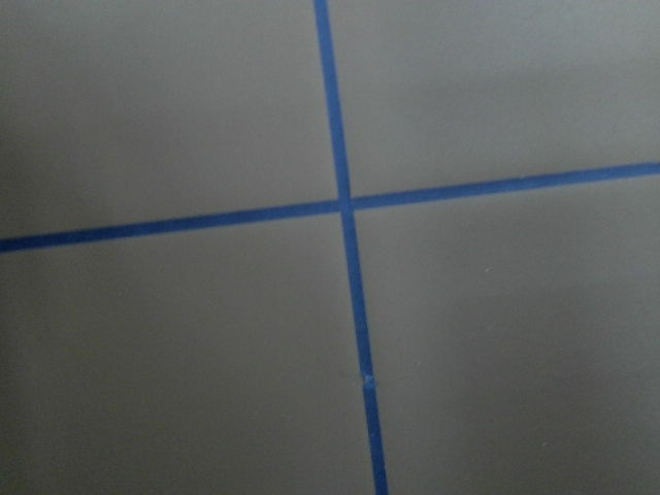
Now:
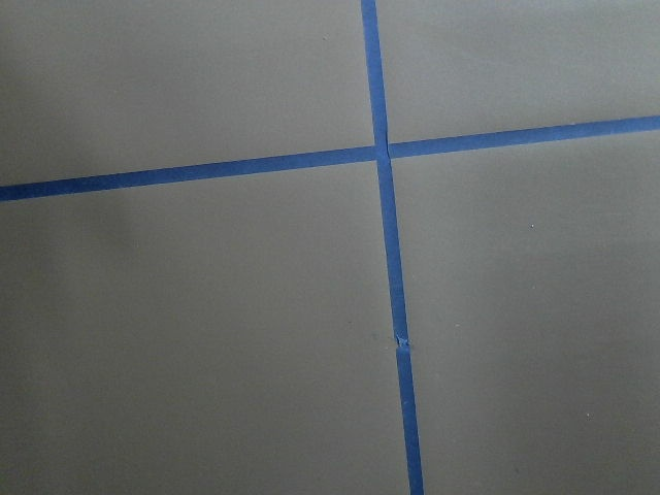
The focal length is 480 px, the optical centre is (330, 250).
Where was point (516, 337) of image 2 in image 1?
[473, 374]
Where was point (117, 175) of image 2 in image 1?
[101, 229]
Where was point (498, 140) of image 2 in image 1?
[452, 193]
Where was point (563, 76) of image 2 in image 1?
[512, 133]
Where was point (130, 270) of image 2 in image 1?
[115, 316]
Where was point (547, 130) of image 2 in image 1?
[497, 183]
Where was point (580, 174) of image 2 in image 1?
[529, 223]
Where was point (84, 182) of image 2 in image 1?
[71, 235]
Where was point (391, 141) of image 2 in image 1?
[353, 195]
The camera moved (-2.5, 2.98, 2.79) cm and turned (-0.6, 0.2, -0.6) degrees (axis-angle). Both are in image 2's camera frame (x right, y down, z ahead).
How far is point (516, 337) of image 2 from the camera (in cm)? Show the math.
Same point in image 1: (473, 374)
Lens distortion: small
With the camera's turn undone = (473, 374) rotated by (0.6, -0.2, 0.6) degrees = (470, 370)
Shift in x = 470 − 516 = -46 px
Pixels from centre = 470 − 330 = 140 px
Depth = (focal length × move right − pixels from centre × move ahead) ÷ shift = (480 × (-2.5) − 140 × 2.79) ÷ (-46) = (-1200 − 390.6) ÷ (-46) = -1590.6 ÷ (-46) = 34.6 cm
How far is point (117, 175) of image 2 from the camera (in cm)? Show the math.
Same point in image 1: (101, 229)
Lens distortion: small
With the camera's turn undone = (101, 229) rotated by (0.6, -0.2, 0.6) degrees = (99, 222)
Shift in y = 222 − 175 = 47 px
Pixels from centre = 222 − 250 = -28 px
Depth = (focal length × move down − pixels from centre × move ahead) ÷ shift = (480 × 2.98 − (-28) × 2.79) ÷ 47 = (1430.4 − (-78.12)) ÷ 47 = 1508.52 ÷ 47 = 32.1 cm
